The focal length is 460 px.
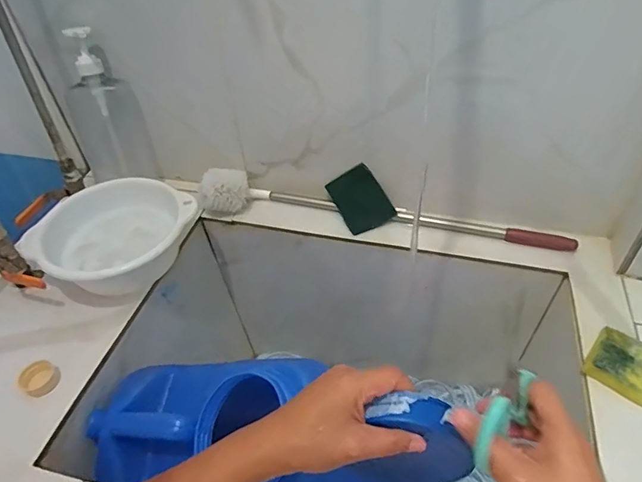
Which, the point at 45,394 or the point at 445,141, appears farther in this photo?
the point at 445,141

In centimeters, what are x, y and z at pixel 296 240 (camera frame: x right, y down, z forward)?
(-4.1, -0.1, 79.6)

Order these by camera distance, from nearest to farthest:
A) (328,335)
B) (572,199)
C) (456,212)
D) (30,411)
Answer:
(30,411) → (572,199) → (456,212) → (328,335)

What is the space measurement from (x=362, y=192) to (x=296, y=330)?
0.957 feet

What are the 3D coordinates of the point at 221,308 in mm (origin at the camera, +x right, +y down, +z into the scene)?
(-176, 120, 835)

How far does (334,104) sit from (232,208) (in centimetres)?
23.6

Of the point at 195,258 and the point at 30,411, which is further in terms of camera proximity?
the point at 195,258

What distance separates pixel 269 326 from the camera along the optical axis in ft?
2.854

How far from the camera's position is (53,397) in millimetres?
563

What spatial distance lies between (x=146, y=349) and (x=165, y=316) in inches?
2.32

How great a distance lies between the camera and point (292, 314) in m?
0.853

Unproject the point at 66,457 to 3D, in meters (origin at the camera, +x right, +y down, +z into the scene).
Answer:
(-0.296, 0.251, 0.556)

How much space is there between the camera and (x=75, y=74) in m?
0.693

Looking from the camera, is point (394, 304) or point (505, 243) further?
point (394, 304)

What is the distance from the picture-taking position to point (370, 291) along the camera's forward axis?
79.2 cm

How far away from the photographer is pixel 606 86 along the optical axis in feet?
1.814

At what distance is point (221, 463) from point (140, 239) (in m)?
0.428

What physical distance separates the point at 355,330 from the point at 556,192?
40.3 cm

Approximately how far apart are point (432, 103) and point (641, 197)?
12.39 inches

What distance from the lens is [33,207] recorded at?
0.713 metres

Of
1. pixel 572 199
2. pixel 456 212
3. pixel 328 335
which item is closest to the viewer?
pixel 572 199

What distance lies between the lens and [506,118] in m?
0.607

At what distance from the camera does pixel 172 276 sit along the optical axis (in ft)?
2.395
